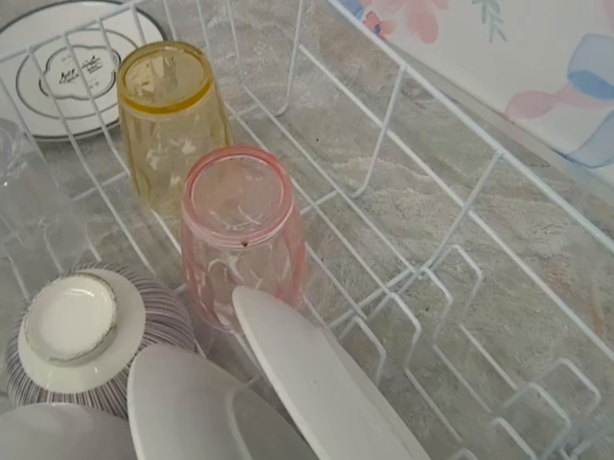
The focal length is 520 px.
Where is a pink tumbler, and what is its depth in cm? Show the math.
Position in the image: (238, 206)
Edge pixels: (182, 244), (302, 232)
Size in the image = sqrt((302 - 182)^2 + (244 - 232)^2) = 121 px
Physical size: about 6.7 cm
Distance = focal length * physical size / size in the image = 520 * 6.7 / 121 = 28.8 cm
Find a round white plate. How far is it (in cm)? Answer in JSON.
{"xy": [74, 91], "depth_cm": 48.2}
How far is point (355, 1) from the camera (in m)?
0.563
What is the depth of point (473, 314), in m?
0.376
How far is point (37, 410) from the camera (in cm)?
22.4
